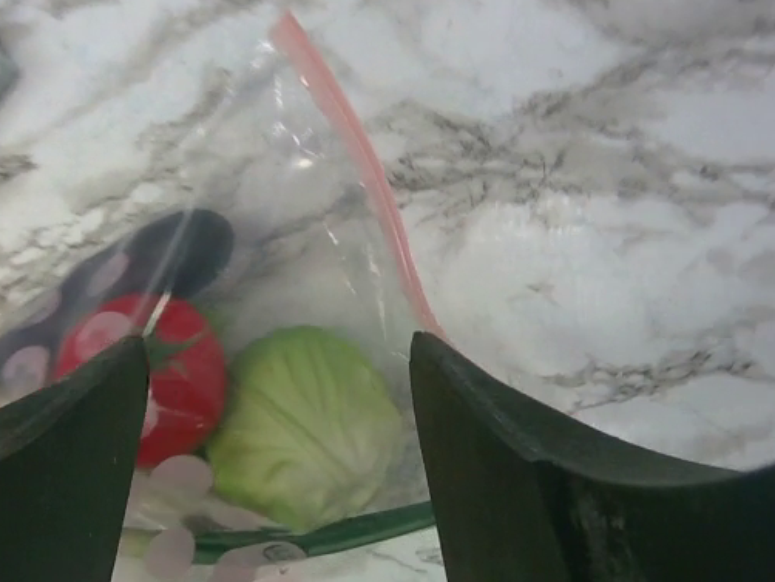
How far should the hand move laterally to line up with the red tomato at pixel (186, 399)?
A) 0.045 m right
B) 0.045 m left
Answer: B
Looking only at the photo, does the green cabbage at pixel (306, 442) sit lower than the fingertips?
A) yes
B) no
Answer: A
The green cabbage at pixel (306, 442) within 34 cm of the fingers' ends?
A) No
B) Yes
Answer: B
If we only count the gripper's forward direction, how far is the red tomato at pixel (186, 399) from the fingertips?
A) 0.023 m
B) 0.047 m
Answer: B
